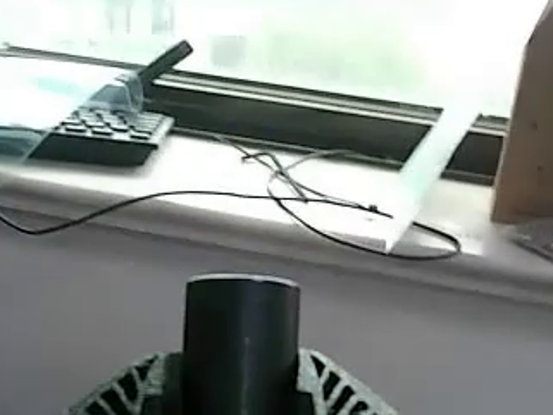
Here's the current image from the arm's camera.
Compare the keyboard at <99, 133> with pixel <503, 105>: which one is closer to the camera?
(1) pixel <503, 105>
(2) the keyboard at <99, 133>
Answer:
2
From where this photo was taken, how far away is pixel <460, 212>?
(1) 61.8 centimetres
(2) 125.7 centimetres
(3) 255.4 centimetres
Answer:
1
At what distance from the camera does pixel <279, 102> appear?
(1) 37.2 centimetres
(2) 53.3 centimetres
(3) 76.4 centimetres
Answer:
3
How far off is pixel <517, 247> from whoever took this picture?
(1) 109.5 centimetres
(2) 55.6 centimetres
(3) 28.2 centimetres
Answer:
2
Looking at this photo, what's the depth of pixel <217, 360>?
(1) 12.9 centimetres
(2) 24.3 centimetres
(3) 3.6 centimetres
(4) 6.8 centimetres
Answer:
1
